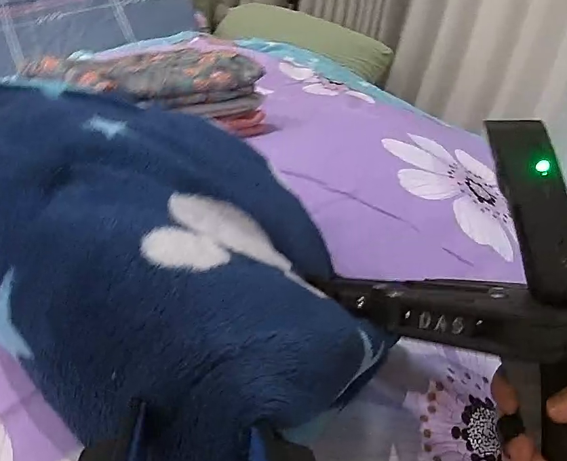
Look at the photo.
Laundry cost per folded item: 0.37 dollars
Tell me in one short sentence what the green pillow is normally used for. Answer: It is normally used to support the head while resting or sleeping.
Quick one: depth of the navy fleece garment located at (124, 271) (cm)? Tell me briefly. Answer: About 13.7 cm.
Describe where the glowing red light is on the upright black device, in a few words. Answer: The light is green, not red; near the top.
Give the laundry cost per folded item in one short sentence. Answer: The laundry cost per folded item is 0.37 dollars.
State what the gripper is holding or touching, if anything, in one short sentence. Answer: The black gripper is touching a fuzzy navy fabric with light blue stars and white shapes.
